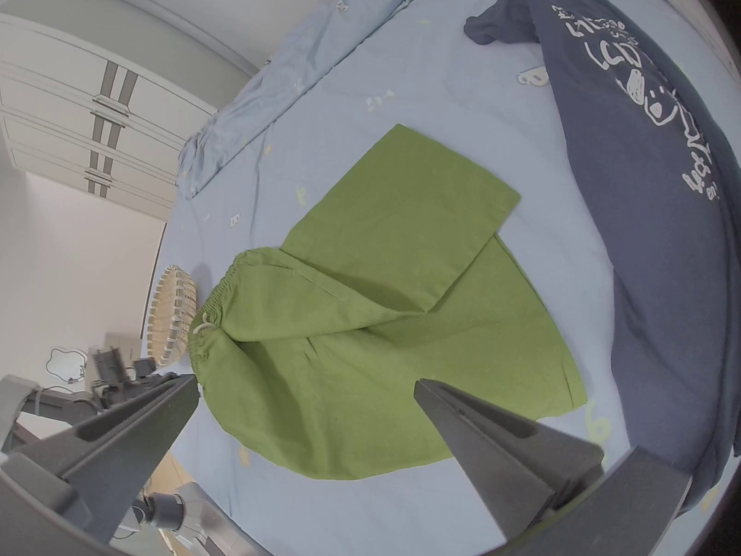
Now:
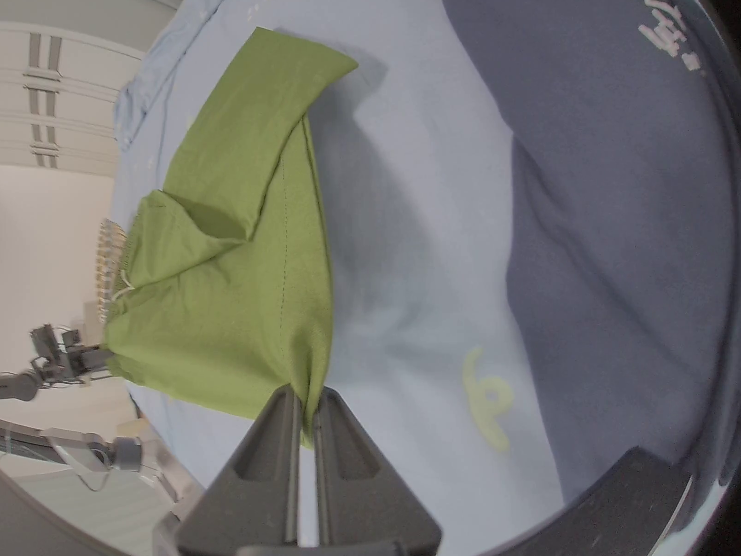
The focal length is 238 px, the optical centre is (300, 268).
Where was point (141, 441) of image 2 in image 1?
[183, 500]
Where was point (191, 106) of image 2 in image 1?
[301, 178]
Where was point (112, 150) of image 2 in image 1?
[164, 193]
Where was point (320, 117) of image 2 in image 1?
[483, 233]
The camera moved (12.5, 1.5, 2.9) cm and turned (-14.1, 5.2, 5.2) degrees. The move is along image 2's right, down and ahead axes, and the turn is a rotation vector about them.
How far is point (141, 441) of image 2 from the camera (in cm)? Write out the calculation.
In image 1: (183, 500)
Lens distortion: too large to triangulate
Depth by eye ≈ 41.7 cm
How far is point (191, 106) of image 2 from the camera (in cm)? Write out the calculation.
In image 1: (301, 178)
Lens distortion: too large to triangulate
Depth by eye ≈ 31.6 cm
